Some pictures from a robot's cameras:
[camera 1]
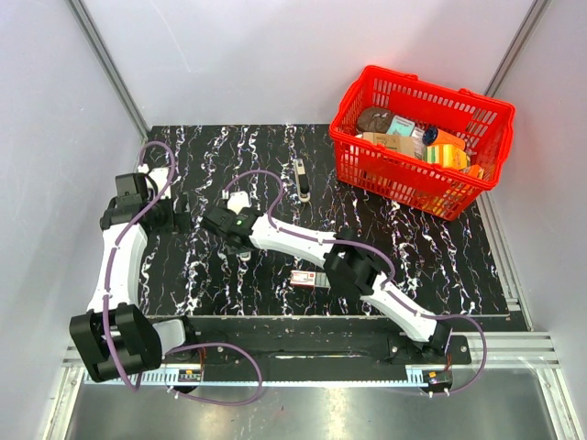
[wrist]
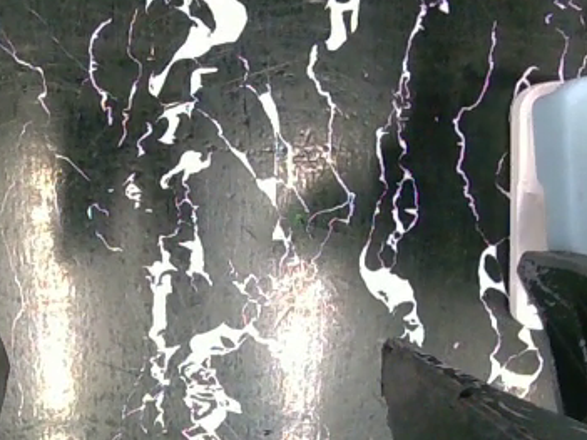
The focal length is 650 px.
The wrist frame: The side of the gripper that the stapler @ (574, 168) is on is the right.
